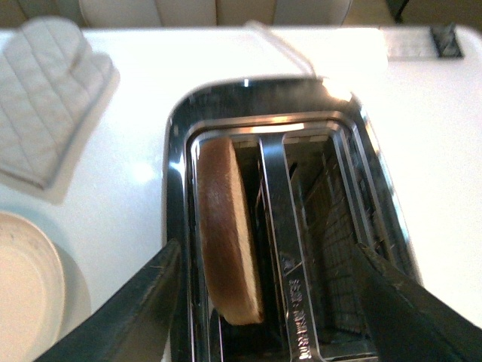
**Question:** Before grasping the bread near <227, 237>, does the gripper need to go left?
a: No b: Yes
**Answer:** b

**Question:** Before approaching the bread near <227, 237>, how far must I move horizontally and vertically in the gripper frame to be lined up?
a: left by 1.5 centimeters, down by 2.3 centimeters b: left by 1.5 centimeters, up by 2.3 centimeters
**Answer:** a

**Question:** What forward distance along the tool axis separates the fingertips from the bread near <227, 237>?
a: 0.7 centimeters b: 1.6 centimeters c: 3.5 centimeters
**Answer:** c

